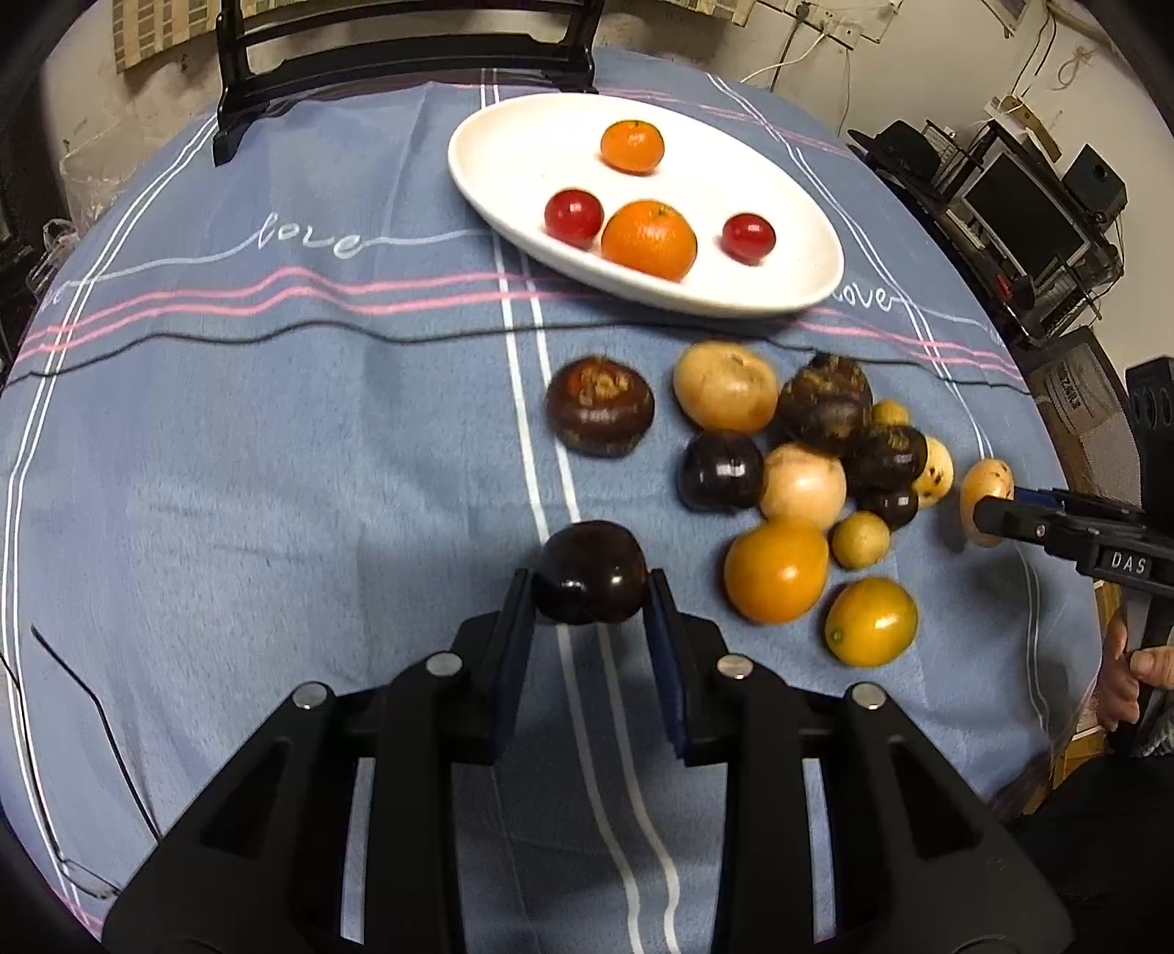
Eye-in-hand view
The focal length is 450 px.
Q: Does the dark purple round fruit at (588,571) measure less than 2cm from side to side?
A: No.
Q: how far away is the dark purple round fruit at (588,571) from the blue striped tablecloth at (293,439)
Roughly is fine. Answer in a sentence.
A: I get 12cm.
Q: Which object has the greater depth, the blue striped tablecloth at (293,439) or the dark purple round fruit at (588,571)? Answer in a sentence.
A: The blue striped tablecloth is more distant.
